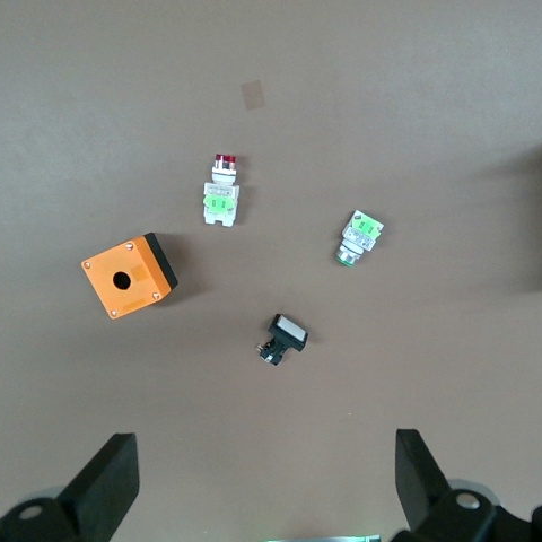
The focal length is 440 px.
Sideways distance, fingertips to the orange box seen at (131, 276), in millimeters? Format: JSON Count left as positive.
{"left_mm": 182}

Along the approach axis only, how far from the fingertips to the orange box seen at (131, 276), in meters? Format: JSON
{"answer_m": 0.344}

